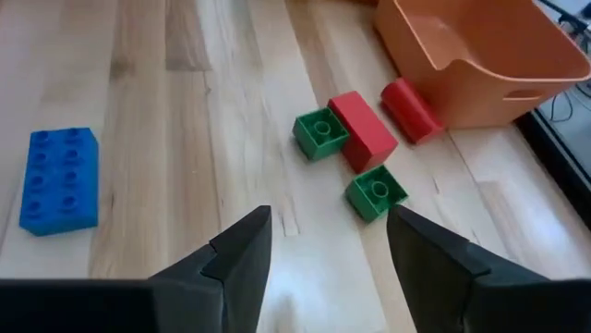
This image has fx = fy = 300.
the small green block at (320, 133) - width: 0.038 m.
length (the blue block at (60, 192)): 0.065 m.
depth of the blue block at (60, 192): 0.172 m.
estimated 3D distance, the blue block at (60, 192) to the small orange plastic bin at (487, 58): 0.431 m.
